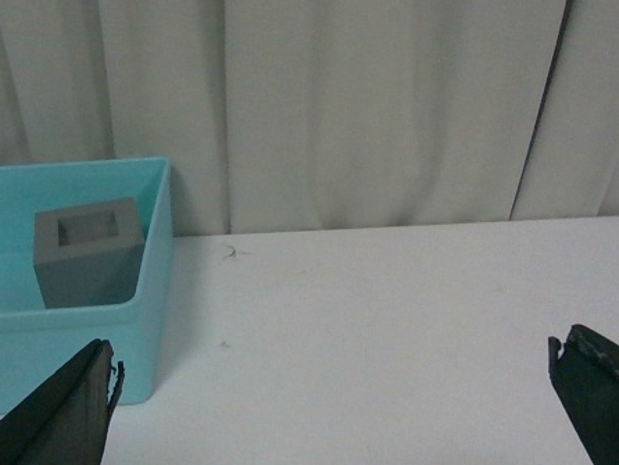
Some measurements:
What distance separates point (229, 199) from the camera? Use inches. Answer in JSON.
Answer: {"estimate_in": 23.4}
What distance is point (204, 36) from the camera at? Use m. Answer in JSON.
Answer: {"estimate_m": 0.491}
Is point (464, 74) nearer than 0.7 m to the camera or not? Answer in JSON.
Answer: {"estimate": true}
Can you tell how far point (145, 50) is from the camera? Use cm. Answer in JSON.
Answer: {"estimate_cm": 48.5}
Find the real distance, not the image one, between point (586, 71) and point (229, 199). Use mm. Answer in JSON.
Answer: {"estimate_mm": 371}
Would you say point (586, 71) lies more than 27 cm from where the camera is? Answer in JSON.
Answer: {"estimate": true}
